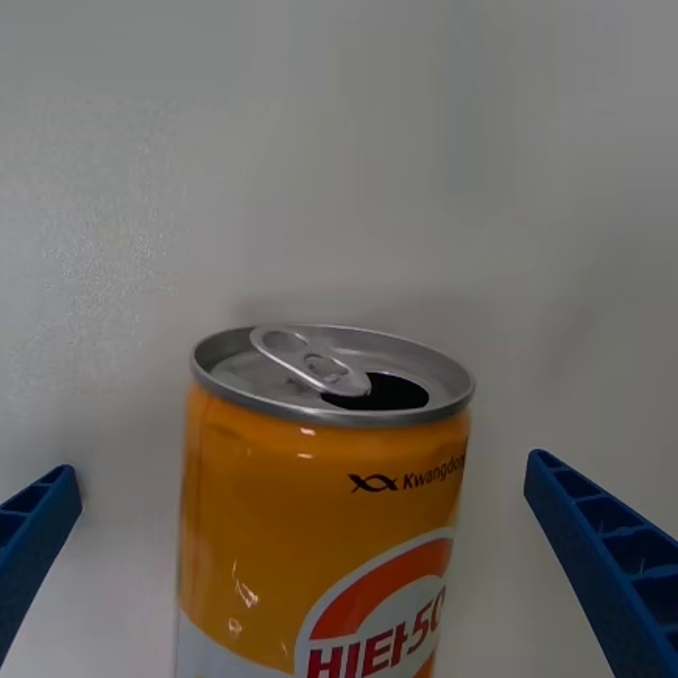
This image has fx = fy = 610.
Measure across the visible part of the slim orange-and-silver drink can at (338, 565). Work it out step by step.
Real size ≈ 4.7 cm
Endpoints: (180, 555), (446, 572)
Apparent size = √((446 − 180)² + (572 − 555)²) = 267 px
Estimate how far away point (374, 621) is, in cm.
9.7
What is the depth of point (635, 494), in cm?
16.3
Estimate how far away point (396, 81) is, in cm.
13.1
